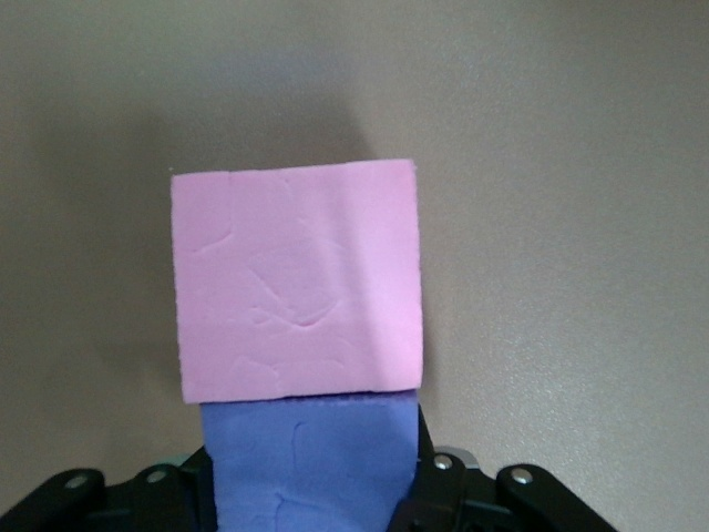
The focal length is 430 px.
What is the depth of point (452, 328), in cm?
16.5
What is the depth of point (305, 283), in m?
0.105
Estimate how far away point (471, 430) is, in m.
0.165
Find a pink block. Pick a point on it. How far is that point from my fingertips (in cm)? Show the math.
Where the fingertips would meet: pixel (328, 423), depth: about 16.4 cm
Pink block: pixel (299, 276), depth: about 10.5 cm
Ahead = object depth - fingertip depth = 10.5 - 16.4 = -5.9 cm
Right of the fingertips: about -0.3 cm
Down from the fingertips: about -5.8 cm
Straight-line distance = sqrt(ahead^2 + right^2 + down^2) = sqrt((-5.9)^2 + (-0.3)^2 + (-5.8)^2) = 8.3 cm
